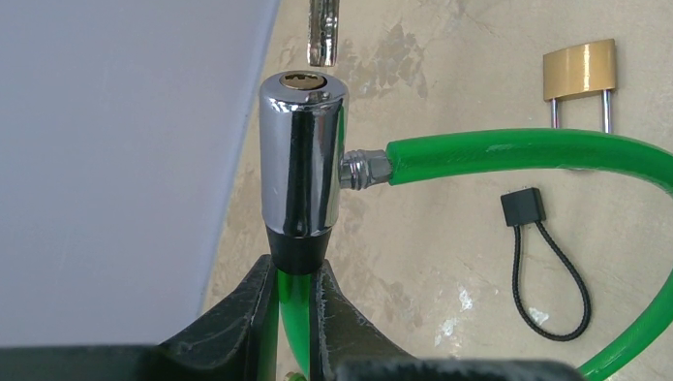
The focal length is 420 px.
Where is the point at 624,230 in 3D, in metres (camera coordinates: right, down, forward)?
(0.242, 0.034, 0.357)

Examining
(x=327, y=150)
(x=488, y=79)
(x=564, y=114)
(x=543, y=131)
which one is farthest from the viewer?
(x=488, y=79)

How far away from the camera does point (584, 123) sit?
15.24 inches

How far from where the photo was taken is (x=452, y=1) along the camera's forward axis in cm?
49.5

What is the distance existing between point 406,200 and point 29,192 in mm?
506

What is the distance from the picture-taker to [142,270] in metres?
0.692

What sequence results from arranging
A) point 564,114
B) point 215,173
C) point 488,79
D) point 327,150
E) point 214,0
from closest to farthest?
point 327,150 → point 564,114 → point 488,79 → point 214,0 → point 215,173

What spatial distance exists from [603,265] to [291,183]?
1.182 feet

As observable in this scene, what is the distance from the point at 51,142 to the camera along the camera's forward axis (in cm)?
55.3

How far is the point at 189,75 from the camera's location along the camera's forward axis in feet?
2.194

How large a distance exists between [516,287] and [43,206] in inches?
24.04

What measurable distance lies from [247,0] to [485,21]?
0.426 metres

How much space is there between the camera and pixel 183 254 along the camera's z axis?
2.434ft

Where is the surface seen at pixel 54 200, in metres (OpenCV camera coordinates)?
(-0.402, 0.014, 0.572)

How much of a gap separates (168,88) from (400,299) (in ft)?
1.560

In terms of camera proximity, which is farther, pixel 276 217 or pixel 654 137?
pixel 654 137

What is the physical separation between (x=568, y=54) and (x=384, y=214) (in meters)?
0.251

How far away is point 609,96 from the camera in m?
0.373

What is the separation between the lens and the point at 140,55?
0.609 m

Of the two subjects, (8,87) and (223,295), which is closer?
(8,87)

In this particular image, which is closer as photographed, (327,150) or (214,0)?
(327,150)

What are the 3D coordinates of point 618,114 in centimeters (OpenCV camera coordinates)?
(24.5, -6.6, 37.2)

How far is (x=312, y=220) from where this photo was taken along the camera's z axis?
10.9 centimetres
